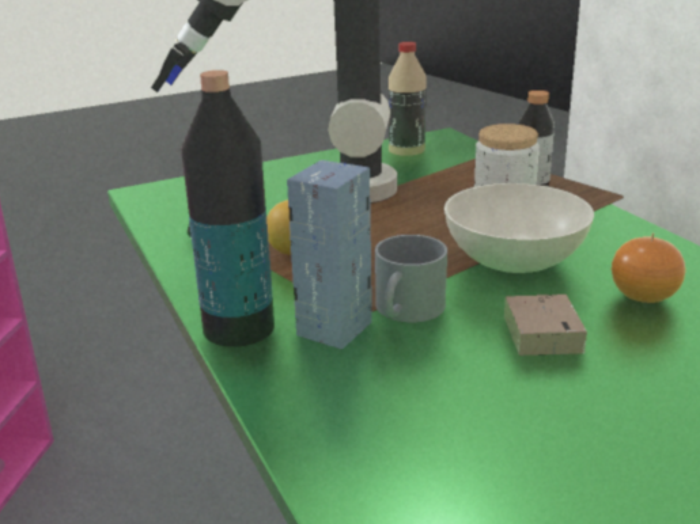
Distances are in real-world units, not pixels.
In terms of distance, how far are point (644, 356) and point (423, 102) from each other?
73.4 cm

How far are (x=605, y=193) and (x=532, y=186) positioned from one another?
219 mm

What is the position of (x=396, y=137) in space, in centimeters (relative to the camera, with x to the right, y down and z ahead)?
(8.6, -23.2, 152.8)

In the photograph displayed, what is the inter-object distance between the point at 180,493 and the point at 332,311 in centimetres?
131.0

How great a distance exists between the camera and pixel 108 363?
2.590m

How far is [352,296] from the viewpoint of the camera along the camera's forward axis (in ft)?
3.062

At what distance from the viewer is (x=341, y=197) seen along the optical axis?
864mm

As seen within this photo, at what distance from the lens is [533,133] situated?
3.899ft

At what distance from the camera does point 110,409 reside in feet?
7.773

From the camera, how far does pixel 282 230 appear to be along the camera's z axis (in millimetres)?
1116

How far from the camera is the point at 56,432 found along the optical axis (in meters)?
2.276

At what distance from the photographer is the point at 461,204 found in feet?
3.819

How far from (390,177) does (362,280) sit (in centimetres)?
42.3

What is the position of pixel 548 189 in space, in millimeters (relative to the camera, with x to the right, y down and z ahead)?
(278, -103, 1168)

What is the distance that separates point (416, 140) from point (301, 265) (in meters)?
0.673

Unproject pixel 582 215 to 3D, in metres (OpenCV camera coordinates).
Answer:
(0.312, -0.063, 1.119)

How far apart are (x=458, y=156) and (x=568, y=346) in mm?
669

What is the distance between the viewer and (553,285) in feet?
3.495
